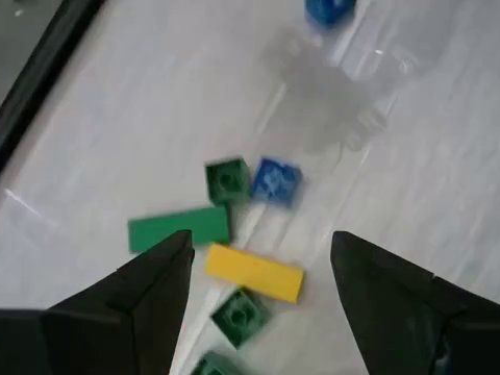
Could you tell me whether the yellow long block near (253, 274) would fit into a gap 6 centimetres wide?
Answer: yes
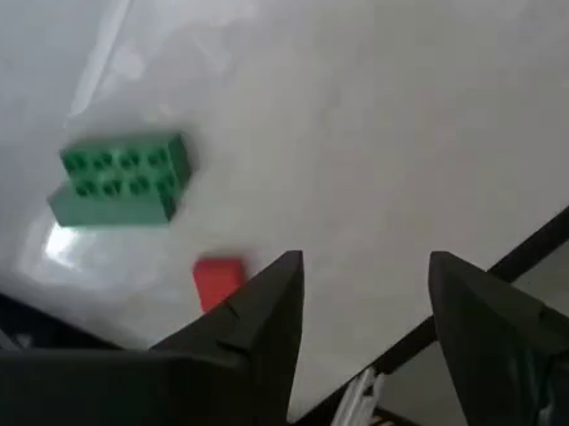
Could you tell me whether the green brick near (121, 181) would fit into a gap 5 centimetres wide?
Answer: no
